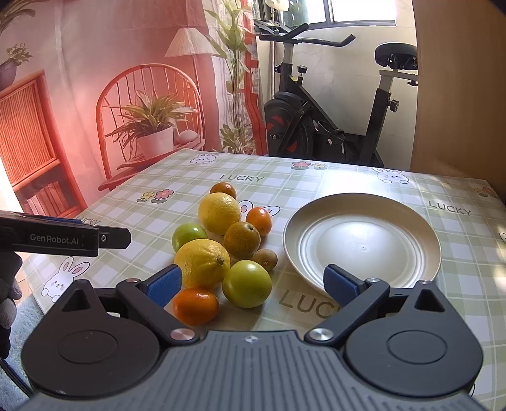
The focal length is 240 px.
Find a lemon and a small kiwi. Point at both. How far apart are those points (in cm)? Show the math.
Lemon: pixel (202, 260), depth ≈ 21.2 cm
Small kiwi: pixel (266, 257), depth ≈ 25.1 cm
Offset in the image plane ≈ 6.1 cm
Depth offset = 25.1 - 21.2 = 3.9 cm
Total distance = sqrt(offset in the image plane^2 + depth offset^2) = sqrt(6.1^2 + 3.9^2) = 7.2 cm
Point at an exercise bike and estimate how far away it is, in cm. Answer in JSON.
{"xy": [301, 130], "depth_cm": 121.5}
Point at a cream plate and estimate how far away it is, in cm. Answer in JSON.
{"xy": [373, 236], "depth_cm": 27.5}
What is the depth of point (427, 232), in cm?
23.5
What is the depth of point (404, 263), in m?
0.225
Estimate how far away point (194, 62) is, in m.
0.753
